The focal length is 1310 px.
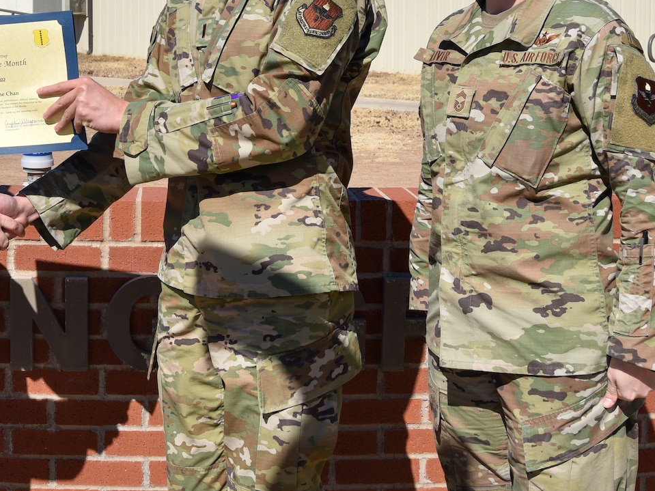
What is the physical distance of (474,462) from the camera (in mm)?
3154

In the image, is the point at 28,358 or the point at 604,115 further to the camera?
the point at 28,358

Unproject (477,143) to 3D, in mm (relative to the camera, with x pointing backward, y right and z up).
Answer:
(-3019, 342, 233)

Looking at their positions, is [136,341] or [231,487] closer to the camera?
[231,487]

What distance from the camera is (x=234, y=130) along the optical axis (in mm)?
2967

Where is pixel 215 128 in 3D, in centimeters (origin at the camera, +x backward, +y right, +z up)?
(-298, -26, 27)

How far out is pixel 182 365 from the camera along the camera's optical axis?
10.4 ft

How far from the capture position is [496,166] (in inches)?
117

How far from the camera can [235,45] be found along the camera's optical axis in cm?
306

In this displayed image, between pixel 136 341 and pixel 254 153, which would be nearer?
pixel 254 153

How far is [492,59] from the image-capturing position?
3023 mm

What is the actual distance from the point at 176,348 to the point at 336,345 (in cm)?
39

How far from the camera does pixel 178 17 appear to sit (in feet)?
10.7

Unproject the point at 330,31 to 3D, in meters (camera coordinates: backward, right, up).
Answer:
(-2.99, 0.01, 0.49)

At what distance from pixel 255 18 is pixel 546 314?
95cm

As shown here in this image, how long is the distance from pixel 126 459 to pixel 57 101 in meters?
1.13

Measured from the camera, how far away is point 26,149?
3.34 metres

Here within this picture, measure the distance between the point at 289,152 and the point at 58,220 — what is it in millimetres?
784

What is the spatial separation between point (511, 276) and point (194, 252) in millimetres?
746

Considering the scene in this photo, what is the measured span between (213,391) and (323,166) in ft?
1.98

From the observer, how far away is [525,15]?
300 centimetres
